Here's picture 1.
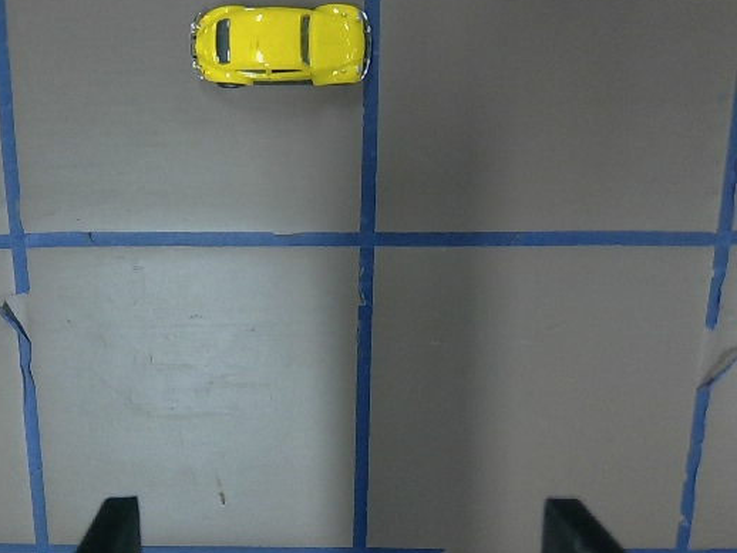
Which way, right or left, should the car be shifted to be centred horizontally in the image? Right.
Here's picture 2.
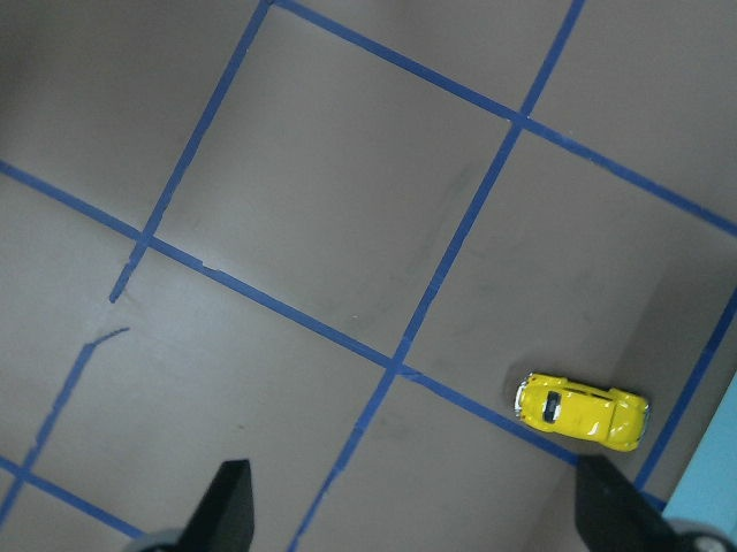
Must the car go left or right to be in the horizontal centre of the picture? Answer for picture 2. Left.
